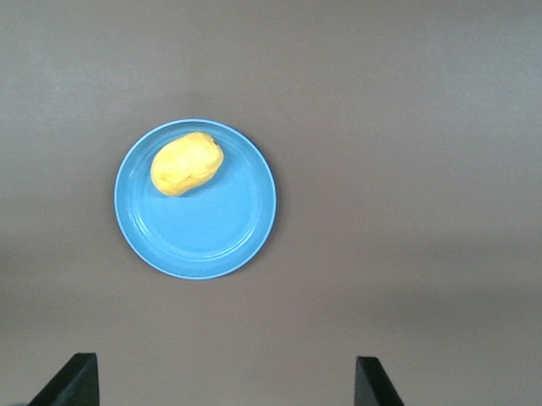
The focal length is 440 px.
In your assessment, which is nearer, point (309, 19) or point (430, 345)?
point (309, 19)

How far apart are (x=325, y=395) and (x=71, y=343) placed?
1.145ft

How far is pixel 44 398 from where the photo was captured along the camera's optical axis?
11.7 centimetres

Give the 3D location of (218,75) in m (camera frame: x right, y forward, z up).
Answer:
(-0.064, 0.537, 0.157)

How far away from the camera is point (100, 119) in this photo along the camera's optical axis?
54.3 cm

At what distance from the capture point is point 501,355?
0.582m

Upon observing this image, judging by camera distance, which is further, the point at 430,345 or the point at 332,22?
the point at 430,345

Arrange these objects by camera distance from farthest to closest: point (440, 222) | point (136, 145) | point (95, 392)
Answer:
point (440, 222), point (136, 145), point (95, 392)

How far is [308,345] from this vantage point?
580 millimetres

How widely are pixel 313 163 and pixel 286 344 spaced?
24.1 centimetres

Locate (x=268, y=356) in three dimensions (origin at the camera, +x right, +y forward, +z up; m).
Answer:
(-0.003, 0.582, -0.205)

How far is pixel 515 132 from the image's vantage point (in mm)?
548

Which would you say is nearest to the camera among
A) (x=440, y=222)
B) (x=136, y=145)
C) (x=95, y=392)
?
(x=95, y=392)

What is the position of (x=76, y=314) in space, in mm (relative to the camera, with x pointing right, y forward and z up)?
(-260, 574, -150)

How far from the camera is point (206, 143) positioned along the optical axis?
20.05 inches

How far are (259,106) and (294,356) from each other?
33.0cm

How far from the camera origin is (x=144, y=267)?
0.567 m

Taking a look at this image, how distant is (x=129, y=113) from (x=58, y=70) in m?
0.103

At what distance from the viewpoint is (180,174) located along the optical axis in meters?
0.505

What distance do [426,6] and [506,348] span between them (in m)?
0.451

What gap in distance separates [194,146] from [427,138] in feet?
0.940

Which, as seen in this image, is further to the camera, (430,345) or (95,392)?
(430,345)

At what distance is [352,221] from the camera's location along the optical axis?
0.560 metres
